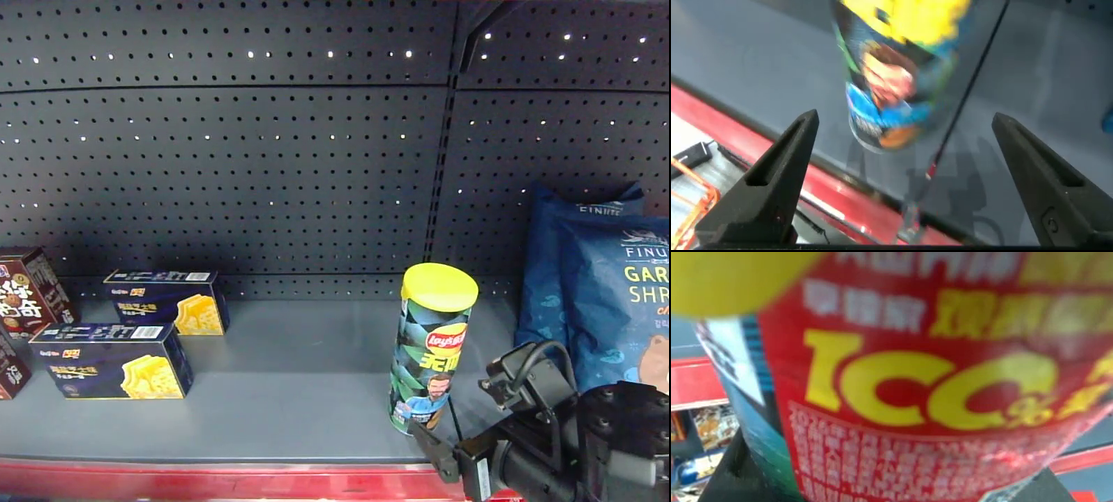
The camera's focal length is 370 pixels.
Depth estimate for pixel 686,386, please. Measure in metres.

0.24

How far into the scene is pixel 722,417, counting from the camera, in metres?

0.51

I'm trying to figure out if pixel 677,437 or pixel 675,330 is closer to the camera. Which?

pixel 675,330

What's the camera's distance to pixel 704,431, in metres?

0.52

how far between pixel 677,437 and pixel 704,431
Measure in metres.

0.09

